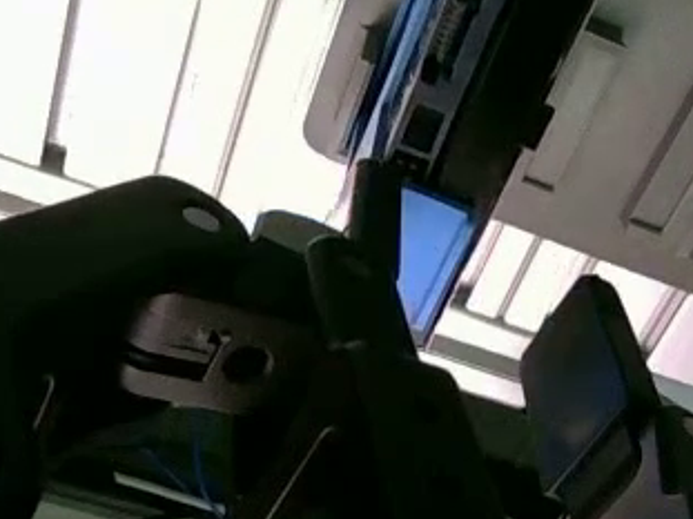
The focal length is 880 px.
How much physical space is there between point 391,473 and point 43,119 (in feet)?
0.916

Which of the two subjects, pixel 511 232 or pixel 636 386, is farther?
pixel 511 232

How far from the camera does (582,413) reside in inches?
5.14

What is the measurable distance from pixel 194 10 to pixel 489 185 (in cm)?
17.9

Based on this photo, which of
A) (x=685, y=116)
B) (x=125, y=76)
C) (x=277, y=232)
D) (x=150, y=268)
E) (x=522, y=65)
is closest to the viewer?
(x=150, y=268)

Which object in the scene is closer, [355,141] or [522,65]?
[522,65]

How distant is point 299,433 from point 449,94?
0.073 meters

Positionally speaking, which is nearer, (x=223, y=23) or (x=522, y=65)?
(x=522, y=65)

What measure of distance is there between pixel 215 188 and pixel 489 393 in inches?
5.50

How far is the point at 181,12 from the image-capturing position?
1.001 feet

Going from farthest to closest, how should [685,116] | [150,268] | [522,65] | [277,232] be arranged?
[685,116] > [522,65] > [277,232] > [150,268]

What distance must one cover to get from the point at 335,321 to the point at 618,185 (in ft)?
0.753

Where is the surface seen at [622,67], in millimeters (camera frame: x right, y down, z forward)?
(92, -63, 291)

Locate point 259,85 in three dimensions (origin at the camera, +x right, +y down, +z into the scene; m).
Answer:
(-0.030, -0.060, 0.315)

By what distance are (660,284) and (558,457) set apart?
224 mm

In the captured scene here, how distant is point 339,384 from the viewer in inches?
3.75

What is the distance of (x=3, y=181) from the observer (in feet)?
1.111

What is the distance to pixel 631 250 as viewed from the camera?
32.2cm

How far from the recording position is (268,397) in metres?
0.113

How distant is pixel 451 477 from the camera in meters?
0.081

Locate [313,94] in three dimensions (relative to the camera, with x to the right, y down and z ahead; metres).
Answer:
(-0.011, -0.055, 0.306)

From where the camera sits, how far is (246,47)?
0.309 metres

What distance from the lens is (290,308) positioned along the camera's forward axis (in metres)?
0.112
